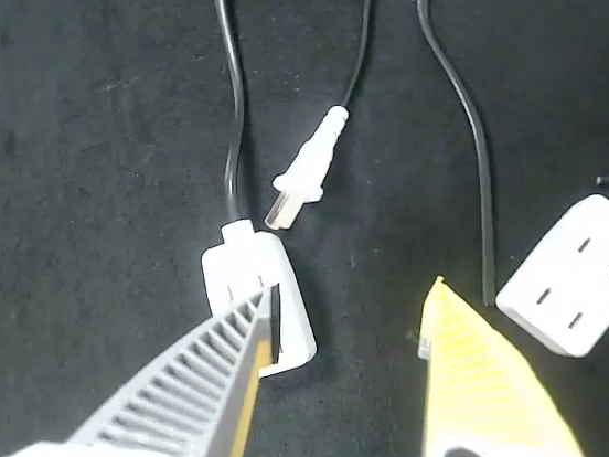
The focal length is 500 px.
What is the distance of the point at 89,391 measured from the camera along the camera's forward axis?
7.73 inches

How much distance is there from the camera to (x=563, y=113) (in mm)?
191

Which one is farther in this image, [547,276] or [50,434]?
[50,434]

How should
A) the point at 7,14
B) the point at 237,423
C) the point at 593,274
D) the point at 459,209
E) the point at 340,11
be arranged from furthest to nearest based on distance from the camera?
the point at 7,14 > the point at 340,11 > the point at 459,209 > the point at 593,274 > the point at 237,423

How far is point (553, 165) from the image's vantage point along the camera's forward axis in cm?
18.8

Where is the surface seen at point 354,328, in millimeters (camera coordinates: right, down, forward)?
(19, 37, 187)

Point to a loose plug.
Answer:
(309, 168)

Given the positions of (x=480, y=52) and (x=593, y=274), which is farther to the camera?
(x=480, y=52)

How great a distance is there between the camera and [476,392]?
93 millimetres

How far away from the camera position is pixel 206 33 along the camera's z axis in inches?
8.52

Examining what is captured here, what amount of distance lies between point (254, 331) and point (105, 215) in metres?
0.125

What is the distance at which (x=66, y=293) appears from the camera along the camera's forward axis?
0.672 ft

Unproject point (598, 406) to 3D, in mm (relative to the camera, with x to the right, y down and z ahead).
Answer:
(100, 61, 172)

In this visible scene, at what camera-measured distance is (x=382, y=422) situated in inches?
7.07

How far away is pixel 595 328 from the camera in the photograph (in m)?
0.158

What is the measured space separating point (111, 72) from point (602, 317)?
211 mm

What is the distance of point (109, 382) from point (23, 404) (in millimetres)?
37
